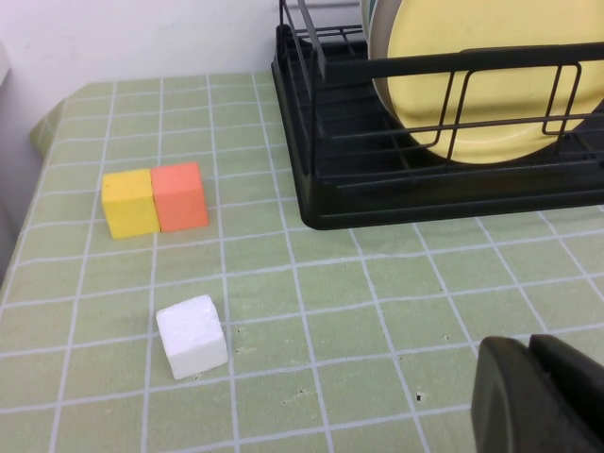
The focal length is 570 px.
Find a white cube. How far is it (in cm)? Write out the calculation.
Location: (192, 334)
Edge pixels: (181, 302), (203, 370)
Size in the image = sqrt((203 - 181)^2 + (370 - 302)^2) = 71 px
True size ≈ 4.5 cm
Distance = focal length * true size / size in the image = 570 * 4.5 / 71 = 36.1 cm
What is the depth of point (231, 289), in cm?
41.7
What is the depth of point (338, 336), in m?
0.379
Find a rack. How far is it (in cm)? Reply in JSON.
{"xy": [361, 172], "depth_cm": 49.1}
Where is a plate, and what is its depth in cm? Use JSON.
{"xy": [428, 27], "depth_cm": 45.1}
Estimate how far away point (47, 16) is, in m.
0.627
